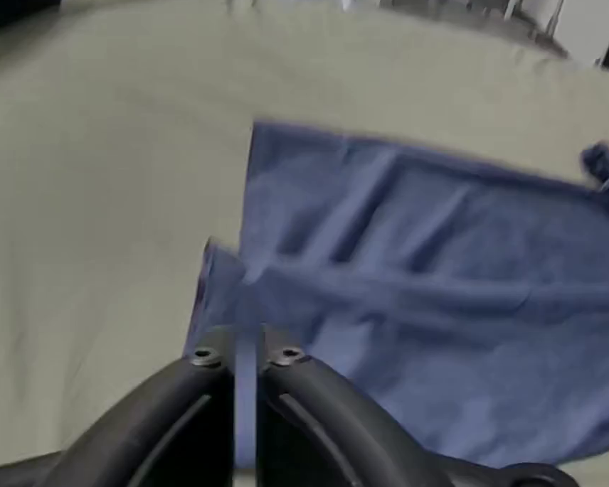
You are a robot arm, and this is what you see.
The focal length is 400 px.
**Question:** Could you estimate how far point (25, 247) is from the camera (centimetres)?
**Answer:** 25.0 cm

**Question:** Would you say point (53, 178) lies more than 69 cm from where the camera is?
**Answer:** nope

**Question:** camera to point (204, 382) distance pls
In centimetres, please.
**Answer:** 8.6 cm

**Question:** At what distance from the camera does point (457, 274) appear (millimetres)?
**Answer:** 316 mm

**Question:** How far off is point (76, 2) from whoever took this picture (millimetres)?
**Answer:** 628 mm

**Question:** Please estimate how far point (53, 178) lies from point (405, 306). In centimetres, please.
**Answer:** 30.2 cm

